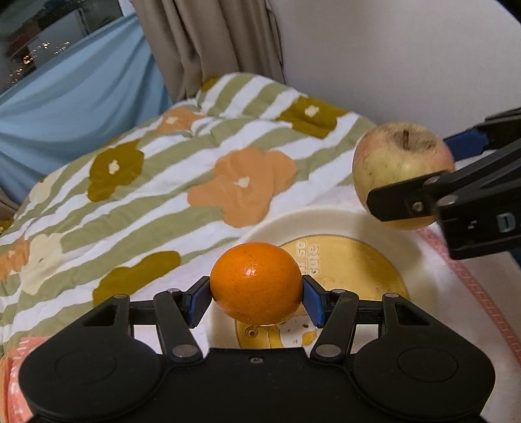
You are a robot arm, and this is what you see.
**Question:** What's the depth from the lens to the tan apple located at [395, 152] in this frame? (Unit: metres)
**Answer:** 0.11 m

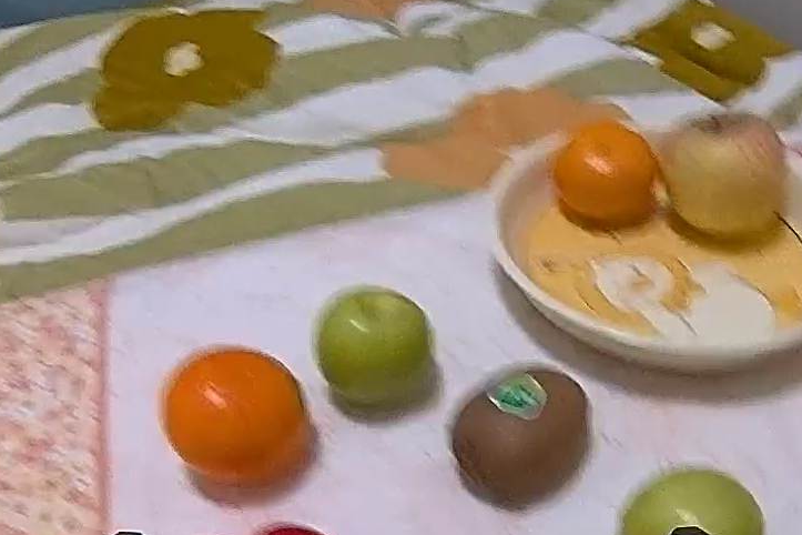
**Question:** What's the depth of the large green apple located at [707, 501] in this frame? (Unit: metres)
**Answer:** 0.27 m

